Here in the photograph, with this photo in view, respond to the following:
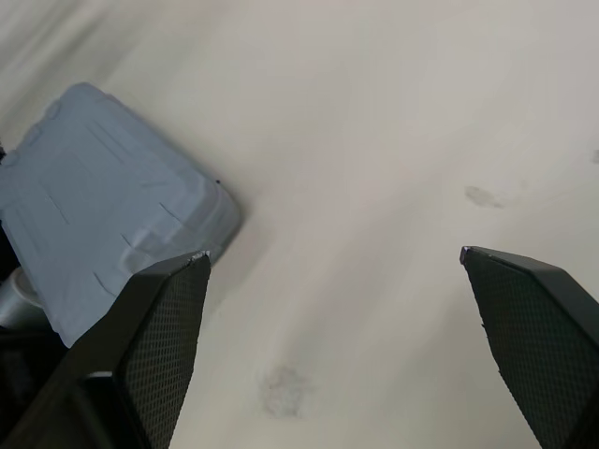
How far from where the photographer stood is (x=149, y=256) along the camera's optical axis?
19.1 cm

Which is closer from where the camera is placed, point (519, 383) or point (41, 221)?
point (519, 383)

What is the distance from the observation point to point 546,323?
67 millimetres

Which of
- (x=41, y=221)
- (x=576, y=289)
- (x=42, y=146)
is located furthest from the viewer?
(x=42, y=146)

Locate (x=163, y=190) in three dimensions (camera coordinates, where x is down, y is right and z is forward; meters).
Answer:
(-0.018, -0.074, 0.196)

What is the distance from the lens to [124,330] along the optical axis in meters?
0.06

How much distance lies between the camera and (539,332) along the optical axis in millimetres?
69

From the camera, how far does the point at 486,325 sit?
0.09 m

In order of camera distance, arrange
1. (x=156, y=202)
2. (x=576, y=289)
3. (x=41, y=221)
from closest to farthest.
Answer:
1. (x=576, y=289)
2. (x=156, y=202)
3. (x=41, y=221)

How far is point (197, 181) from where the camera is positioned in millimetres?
193

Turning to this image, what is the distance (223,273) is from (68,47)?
0.40 metres

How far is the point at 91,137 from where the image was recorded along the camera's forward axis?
9.77 inches

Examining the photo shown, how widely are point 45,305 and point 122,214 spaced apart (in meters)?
0.07

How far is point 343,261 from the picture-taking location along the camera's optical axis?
181 millimetres

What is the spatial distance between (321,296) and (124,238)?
0.11m

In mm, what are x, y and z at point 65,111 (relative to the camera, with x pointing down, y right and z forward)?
(-85, -180, 278)

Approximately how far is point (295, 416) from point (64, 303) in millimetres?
136

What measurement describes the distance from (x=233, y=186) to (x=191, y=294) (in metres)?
0.15

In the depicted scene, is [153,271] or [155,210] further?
[155,210]

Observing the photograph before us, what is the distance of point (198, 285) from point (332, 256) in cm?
10.2

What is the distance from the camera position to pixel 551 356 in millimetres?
66

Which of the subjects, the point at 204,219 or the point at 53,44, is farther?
the point at 53,44

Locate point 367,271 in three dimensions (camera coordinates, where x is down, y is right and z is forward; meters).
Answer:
(0.022, 0.030, 0.173)
